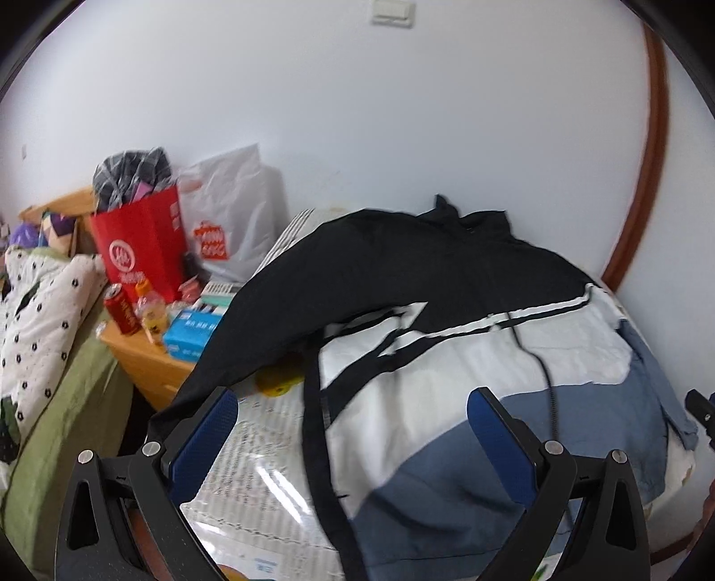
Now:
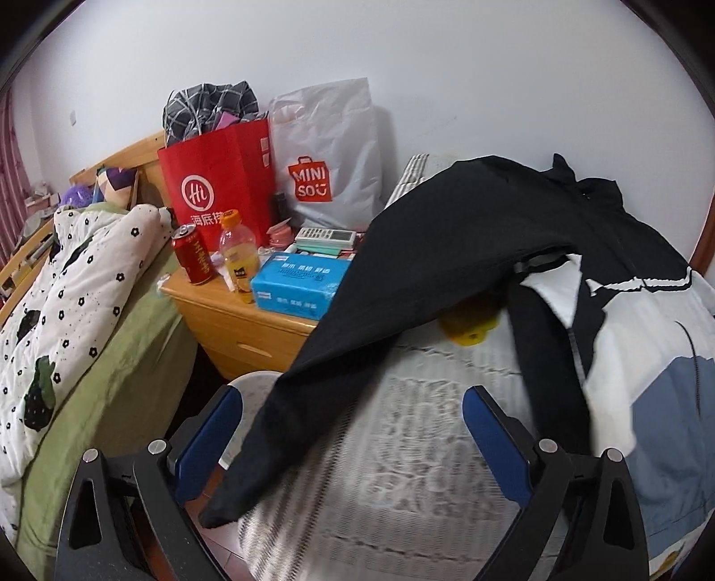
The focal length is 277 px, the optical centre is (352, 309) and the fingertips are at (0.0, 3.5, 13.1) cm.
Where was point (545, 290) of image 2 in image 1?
[326, 356]
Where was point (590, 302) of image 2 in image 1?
[370, 363]
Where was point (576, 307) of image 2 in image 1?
[342, 371]
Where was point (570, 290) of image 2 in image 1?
[360, 351]
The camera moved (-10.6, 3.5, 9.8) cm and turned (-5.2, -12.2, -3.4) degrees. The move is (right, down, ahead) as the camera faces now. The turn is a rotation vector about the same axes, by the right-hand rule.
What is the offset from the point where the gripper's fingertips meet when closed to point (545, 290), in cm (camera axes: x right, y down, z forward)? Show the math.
Same point in image 1: (326, 356)
Lens distortion: too large to triangulate
Depth by eye ≈ 16.9 cm
Right of the camera ≈ 14.4 cm
Down from the camera ≈ -1.4 cm
Offset = (right, down, depth) - fingertips = (14.4, -1.4, 16.9) - (0.0, 3.5, 13.1) = (14.4, -4.9, 3.8) cm
Would closing now pinch that exact spot? no
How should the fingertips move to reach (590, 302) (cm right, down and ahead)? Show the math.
Same point in image 1: (370, 363)
Lens distortion: too large to triangulate
Depth by eye ≈ 15.3 cm
Right of the camera ≈ 18.2 cm
Down from the camera ≈ -0.5 cm
Offset = (right, down, depth) - fingertips = (18.2, -0.5, 15.3) - (0.0, 3.5, 13.1) = (18.2, -4.0, 2.2) cm
Would closing now pinch that exact spot? no
